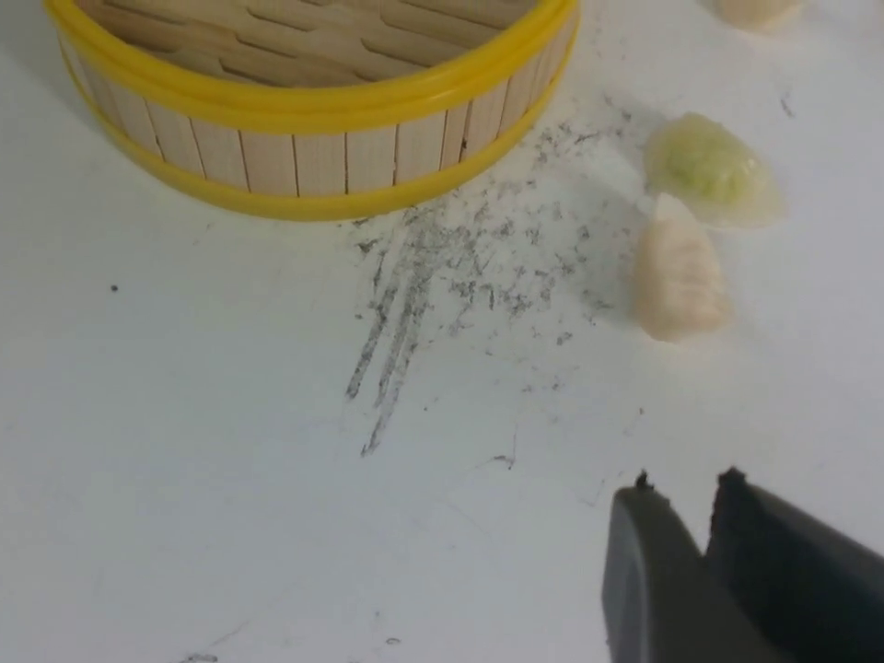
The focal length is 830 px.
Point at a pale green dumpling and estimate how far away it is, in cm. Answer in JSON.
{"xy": [703, 167], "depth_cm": 32.7}
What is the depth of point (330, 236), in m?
0.34
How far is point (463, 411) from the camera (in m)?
0.31
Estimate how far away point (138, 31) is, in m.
0.34
